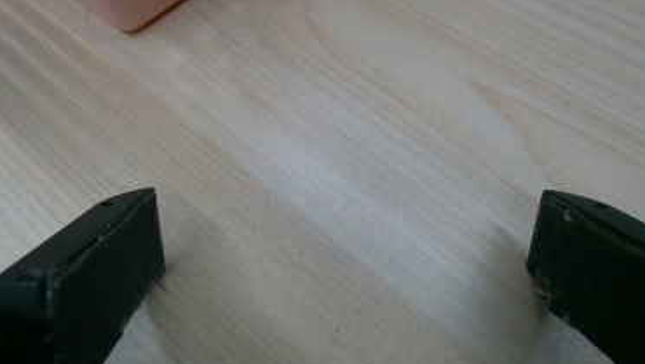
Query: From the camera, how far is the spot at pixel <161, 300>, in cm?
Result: 10.2 centimetres
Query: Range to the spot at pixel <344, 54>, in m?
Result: 0.142 metres
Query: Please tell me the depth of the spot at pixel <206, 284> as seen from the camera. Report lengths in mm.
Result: 105 millimetres
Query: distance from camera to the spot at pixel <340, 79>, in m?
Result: 0.137 metres
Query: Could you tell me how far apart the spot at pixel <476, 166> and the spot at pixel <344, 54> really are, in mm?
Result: 63 millimetres
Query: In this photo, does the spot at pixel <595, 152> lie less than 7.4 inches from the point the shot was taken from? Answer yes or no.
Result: yes
